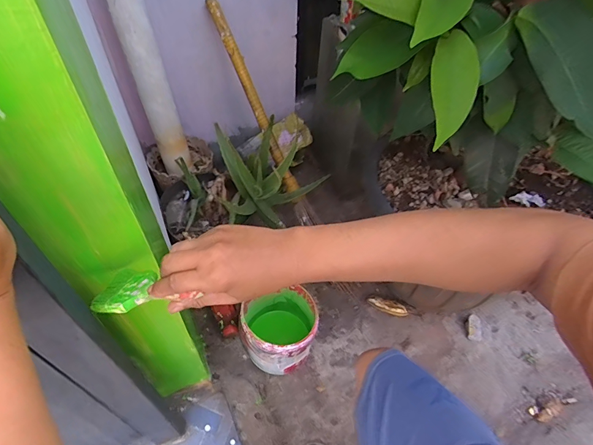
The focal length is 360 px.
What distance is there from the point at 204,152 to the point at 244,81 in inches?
12.11

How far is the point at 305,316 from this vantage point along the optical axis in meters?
0.977

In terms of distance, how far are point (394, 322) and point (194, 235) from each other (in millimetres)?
608

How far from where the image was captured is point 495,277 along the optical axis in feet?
1.107

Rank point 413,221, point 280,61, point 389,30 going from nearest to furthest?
point 413,221, point 389,30, point 280,61

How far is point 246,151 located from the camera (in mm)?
1335

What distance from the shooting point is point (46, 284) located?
12.73 inches

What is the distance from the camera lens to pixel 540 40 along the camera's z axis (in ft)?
1.486

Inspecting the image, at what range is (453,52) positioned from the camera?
428mm

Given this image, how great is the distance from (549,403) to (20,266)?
1.139 meters

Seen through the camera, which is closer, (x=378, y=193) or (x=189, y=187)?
(x=378, y=193)

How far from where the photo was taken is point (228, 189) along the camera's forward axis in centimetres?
104.3

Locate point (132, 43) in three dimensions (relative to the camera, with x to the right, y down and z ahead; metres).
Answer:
(-0.410, -0.445, 0.868)

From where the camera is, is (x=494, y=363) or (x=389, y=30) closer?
(x=389, y=30)

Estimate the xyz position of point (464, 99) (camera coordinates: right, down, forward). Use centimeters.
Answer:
(18.2, -13.5, 42.2)

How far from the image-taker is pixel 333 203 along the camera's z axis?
134.6 centimetres

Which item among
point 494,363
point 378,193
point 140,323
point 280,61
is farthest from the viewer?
point 280,61

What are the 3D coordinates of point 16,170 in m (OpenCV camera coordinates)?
(-0.264, -0.049, 0.317)

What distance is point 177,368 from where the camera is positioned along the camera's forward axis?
2.399ft

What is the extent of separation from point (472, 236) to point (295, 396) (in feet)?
2.424

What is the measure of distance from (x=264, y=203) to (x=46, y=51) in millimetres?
725

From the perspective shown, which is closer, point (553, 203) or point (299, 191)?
point (553, 203)

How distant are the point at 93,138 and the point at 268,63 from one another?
3.128ft
